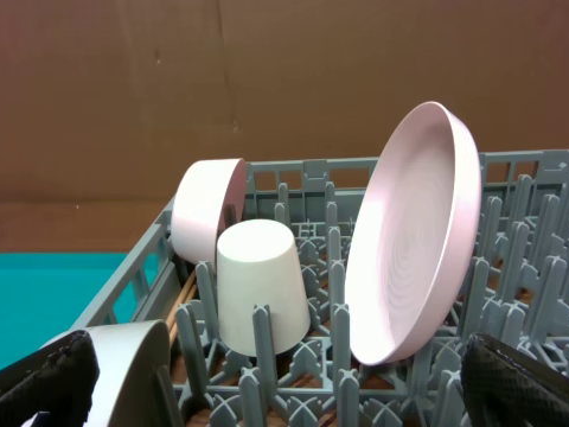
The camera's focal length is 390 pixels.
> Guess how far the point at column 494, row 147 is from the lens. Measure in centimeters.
56.3
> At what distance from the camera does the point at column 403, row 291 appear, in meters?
0.283
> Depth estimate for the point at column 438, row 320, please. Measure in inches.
7.8
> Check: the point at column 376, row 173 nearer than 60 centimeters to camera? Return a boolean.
True
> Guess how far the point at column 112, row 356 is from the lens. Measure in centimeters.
15.2
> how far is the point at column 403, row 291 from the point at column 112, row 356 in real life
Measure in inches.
8.0
